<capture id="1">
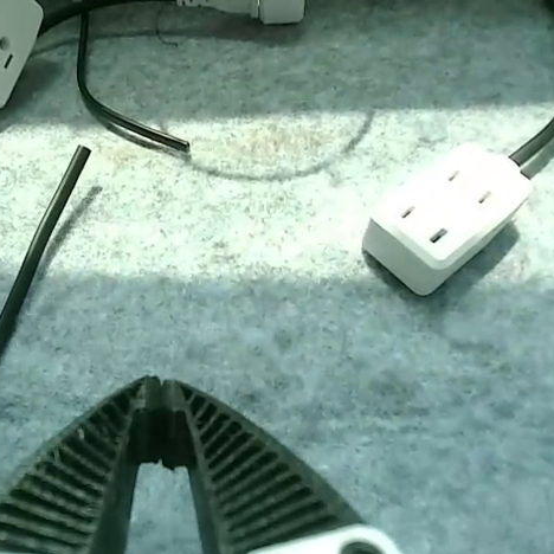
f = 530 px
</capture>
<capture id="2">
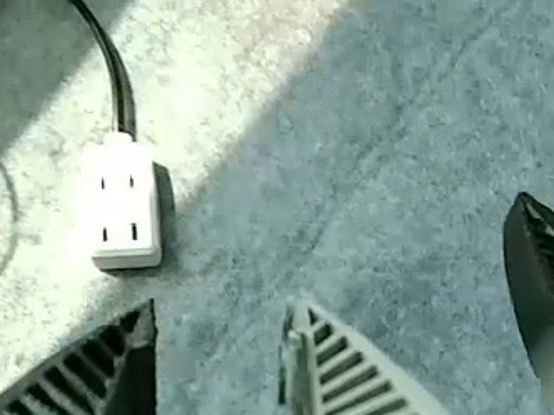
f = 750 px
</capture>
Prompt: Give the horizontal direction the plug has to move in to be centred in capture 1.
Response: Left.

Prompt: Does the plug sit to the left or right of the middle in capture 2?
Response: Left.

